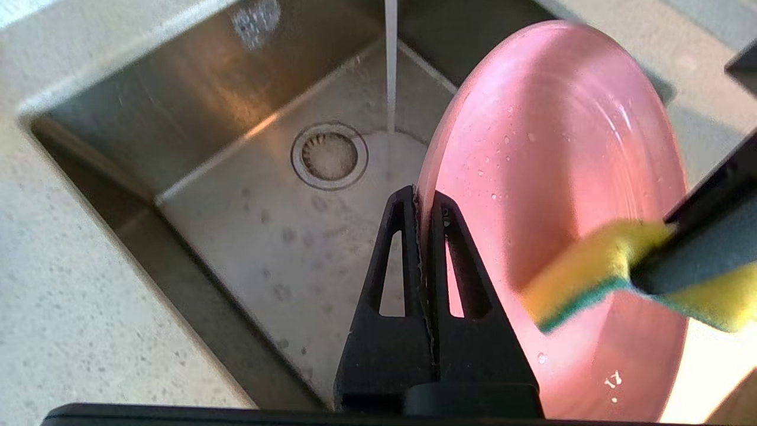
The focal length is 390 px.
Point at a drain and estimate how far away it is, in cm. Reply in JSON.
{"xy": [329, 151], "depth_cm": 61.2}
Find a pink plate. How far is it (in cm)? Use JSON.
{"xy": [553, 160], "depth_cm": 19.1}
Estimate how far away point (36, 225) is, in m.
0.311
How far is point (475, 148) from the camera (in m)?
0.163
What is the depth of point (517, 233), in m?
0.182
